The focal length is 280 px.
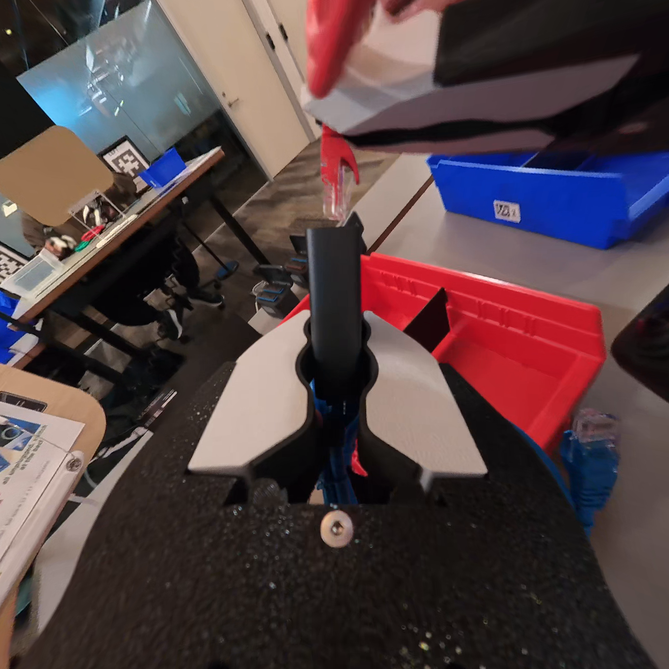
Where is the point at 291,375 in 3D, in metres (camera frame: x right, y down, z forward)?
(-0.014, 0.013, 0.089)

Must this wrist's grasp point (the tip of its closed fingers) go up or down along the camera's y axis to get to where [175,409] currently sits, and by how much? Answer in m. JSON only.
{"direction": "down", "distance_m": 0.144}

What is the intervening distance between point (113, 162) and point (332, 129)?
264.5 centimetres

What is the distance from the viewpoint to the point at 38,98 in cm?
240.0

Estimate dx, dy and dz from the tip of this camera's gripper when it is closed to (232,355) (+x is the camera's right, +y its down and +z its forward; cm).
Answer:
(-19.6, 5.1, 39.7)

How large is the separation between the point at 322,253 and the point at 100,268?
5.587 feet

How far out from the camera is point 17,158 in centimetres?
100.5

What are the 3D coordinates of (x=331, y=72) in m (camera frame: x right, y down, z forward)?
(-0.001, -0.077, 0.082)

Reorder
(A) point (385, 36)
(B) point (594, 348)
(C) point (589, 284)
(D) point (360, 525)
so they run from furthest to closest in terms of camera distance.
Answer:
(C) point (589, 284), (B) point (594, 348), (A) point (385, 36), (D) point (360, 525)

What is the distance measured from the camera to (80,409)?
1.044ft

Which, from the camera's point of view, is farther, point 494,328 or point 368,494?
point 494,328

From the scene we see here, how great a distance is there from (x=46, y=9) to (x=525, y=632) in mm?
4258

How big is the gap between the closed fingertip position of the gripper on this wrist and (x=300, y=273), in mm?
419

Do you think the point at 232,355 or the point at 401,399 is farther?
the point at 232,355

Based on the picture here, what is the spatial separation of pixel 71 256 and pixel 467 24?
2088 mm

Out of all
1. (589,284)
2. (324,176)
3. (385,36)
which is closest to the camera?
(385,36)

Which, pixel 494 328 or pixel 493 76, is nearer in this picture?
pixel 493 76

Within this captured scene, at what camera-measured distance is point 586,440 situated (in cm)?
23.8

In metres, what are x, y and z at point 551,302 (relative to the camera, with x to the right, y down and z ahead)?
(0.176, -0.026, 0.228)

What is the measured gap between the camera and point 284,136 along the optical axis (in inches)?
152.97

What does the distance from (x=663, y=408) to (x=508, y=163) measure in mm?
486

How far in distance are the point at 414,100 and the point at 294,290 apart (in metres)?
0.541

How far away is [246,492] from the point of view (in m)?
0.064

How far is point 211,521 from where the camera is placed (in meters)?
0.050

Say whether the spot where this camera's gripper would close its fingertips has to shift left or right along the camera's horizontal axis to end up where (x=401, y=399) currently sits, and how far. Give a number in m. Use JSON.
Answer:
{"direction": "right", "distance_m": 0.019}

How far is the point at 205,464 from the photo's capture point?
0.064 metres

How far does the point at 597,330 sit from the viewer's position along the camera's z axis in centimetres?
21.5
